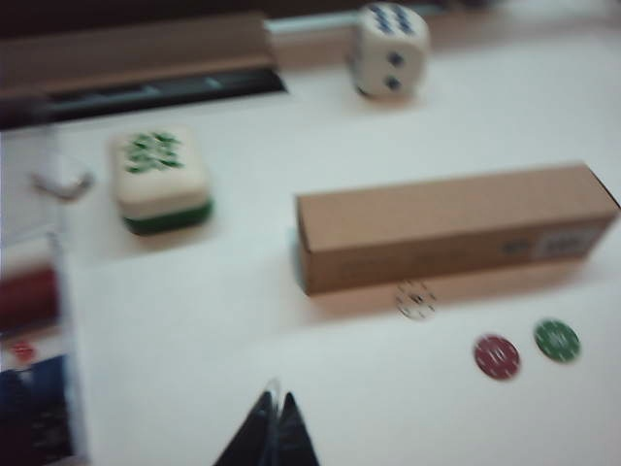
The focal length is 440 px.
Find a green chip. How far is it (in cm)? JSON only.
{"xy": [557, 340], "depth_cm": 39.2}
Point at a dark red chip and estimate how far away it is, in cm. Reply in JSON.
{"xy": [497, 356], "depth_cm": 38.1}
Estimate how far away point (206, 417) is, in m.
0.34
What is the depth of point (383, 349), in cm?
38.1
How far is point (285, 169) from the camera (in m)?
0.50
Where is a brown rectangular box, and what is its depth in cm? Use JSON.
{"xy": [375, 235], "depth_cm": 36.9}
